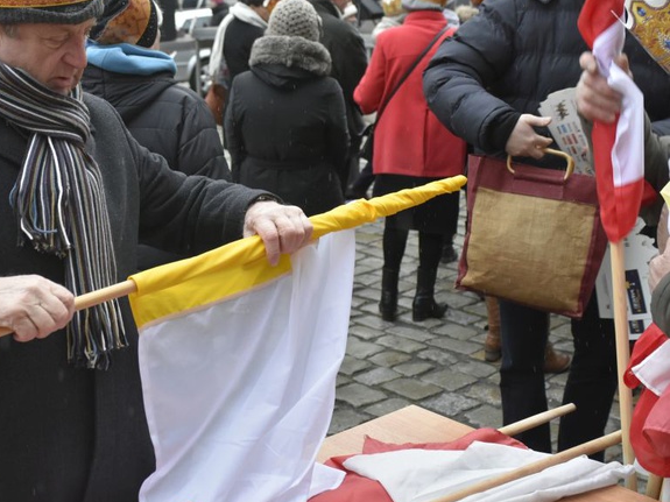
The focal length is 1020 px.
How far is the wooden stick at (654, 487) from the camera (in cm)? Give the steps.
Edges: (655, 475), (655, 499)
Real size ~ 5.7 cm
Size in pixels = 499 - 475 = 24 px
Depth = focal length * real size / size in pixels = 1020 * 5.7 / 24 = 242.2 cm
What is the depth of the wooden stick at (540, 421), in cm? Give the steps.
Edges: (501, 433), (575, 406)
Real size ~ 20.1 cm
Size in pixels = sqrt((575 - 501)**2 + (433 - 406)**2) = 79 px
Depth = focal length * real size / size in pixels = 1020 * 20.1 / 79 = 259.5 cm
